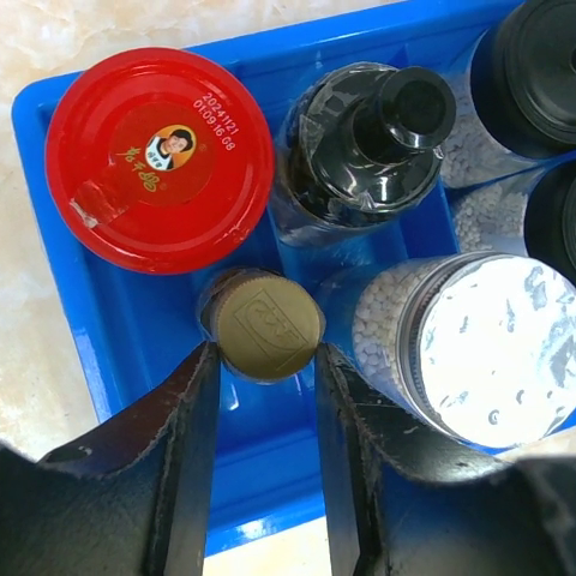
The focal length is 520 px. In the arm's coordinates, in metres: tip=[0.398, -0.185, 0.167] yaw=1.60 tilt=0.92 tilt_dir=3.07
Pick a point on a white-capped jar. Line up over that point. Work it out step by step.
White-capped jar: pixel (465, 333)
Going straight down, the gripper lands at: (266, 355)
Offset right in the picture ~ 0.055 m
Offset up in the picture ~ 0.006 m
Picture right, in the arm's axes = (cos(yaw), sin(yaw)) = (cos(1.60), sin(1.60)) = (-0.029, 1.000)
Picture up, in the arm's axes = (-sin(yaw), cos(yaw)) = (-1.000, -0.029)
Move = offset right * picture right + offset up * picture up = 0.055 * (-0.029, 1.000) + 0.006 * (-1.000, -0.029) = (-0.008, 0.055) m
New position = tip + move = (0.398, -0.185) + (-0.008, 0.055) = (0.390, -0.130) m
Length of the move = sqrt((-0.008)**2 + 0.055**2) = 0.056 m
Lined up to begin with (within 0.02 m)? 0.056 >= 0.02, so no
